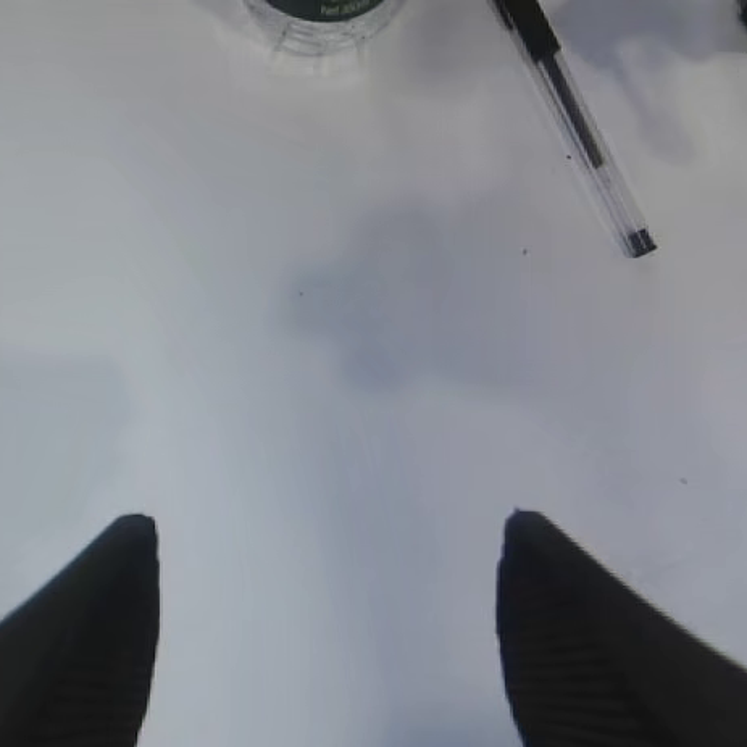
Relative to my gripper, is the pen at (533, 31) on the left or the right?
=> right
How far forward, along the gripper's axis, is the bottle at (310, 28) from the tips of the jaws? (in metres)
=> 0.194 metres
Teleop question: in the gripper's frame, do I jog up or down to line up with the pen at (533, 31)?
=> up
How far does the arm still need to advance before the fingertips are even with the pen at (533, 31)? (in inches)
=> 8.7 inches
